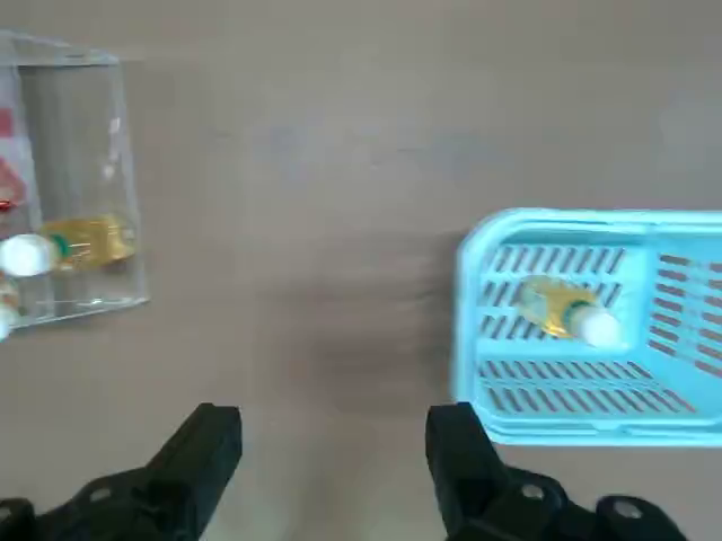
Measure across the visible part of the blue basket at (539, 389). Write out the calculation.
Actual size ≈ 22.9 cm
Edges: (586, 444), (588, 211)
Apparent size = sqrt((588 - 586)^2 + (444 - 211)^2) = 233 px
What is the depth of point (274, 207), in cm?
56.9
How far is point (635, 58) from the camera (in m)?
0.541
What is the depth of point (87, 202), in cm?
56.4
